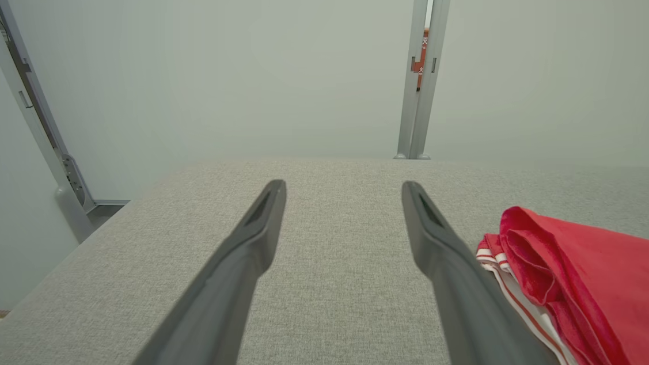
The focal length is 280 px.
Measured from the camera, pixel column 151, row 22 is 65.1cm away.
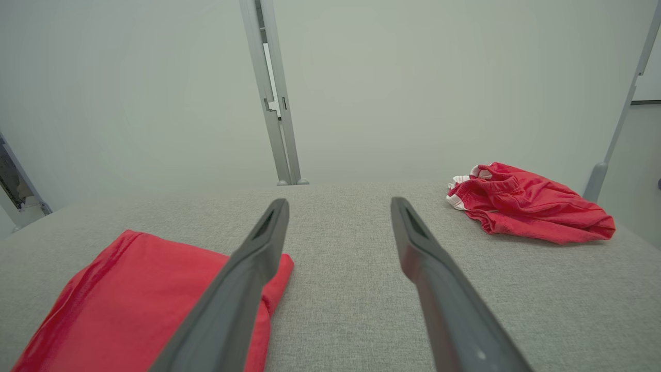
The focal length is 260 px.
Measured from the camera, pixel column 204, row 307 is 6.2cm away.
